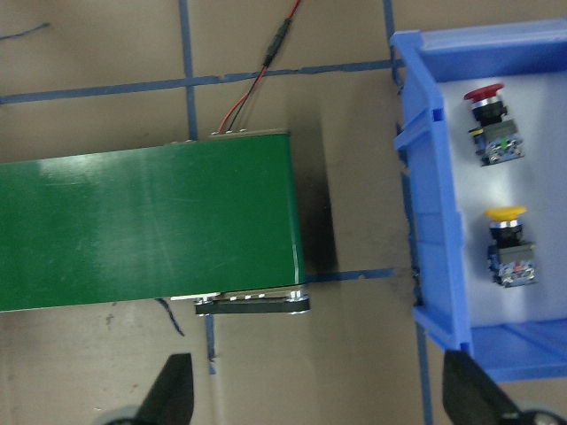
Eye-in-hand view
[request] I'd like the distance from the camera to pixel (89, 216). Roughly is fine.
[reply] It's roughly 41 cm from the lens.
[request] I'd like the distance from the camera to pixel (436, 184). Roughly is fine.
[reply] It's roughly 36 cm from the lens.
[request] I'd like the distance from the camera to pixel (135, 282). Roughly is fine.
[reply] It's roughly 41 cm from the lens.
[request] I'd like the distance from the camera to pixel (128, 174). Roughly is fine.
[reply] It's roughly 41 cm from the lens.
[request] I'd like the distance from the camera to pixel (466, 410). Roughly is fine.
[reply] It's roughly 13 cm from the lens.
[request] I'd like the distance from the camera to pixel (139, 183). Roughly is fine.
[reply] It's roughly 41 cm from the lens.
